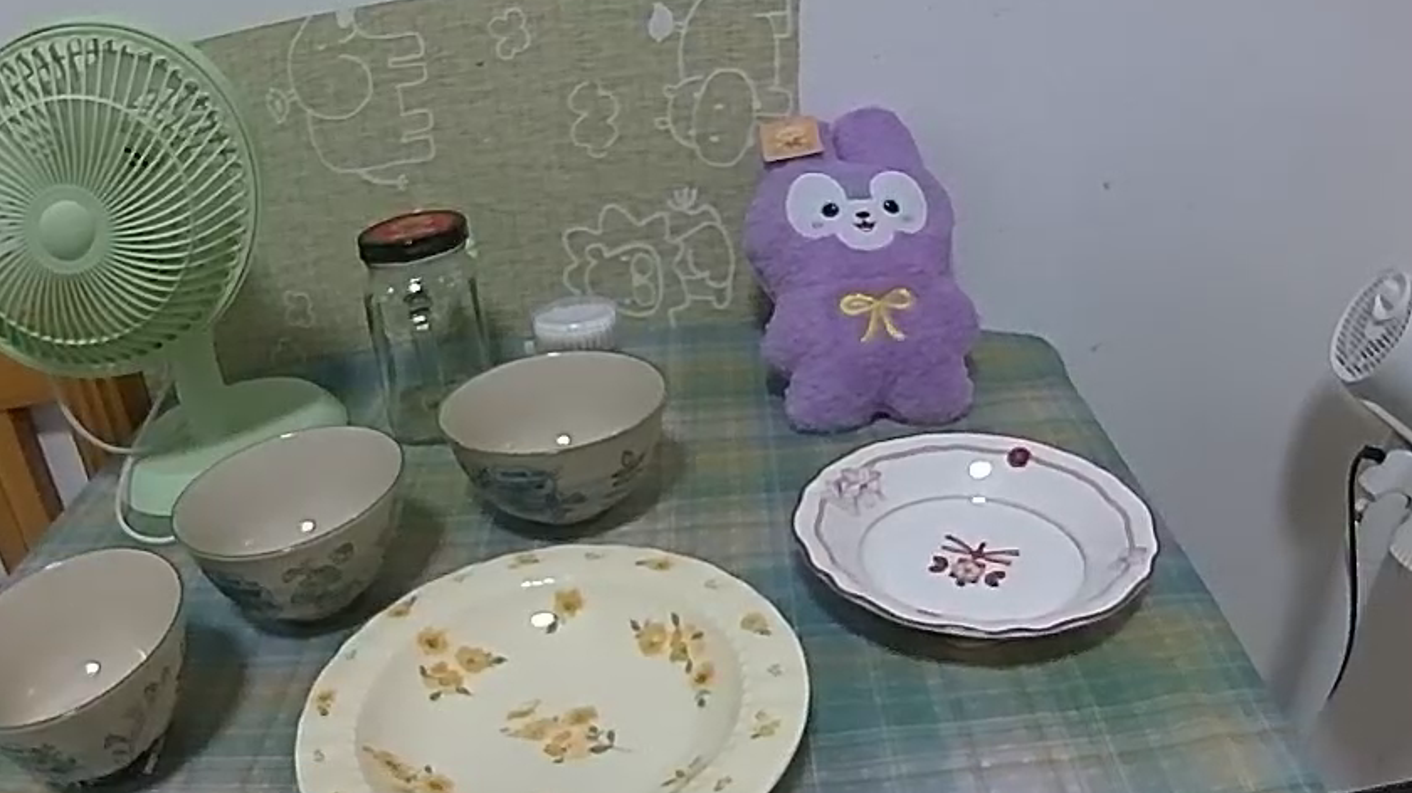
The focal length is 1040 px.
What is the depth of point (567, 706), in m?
0.428
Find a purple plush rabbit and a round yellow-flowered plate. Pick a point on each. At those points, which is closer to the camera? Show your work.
Purple plush rabbit: pixel (874, 326), depth: about 61.6 cm
Round yellow-flowered plate: pixel (547, 728), depth: about 41.6 cm
Comparison: 41.6 < 61.6
Closer to the camera: round yellow-flowered plate
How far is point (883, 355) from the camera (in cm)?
61.7
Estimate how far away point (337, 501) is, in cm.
51.4
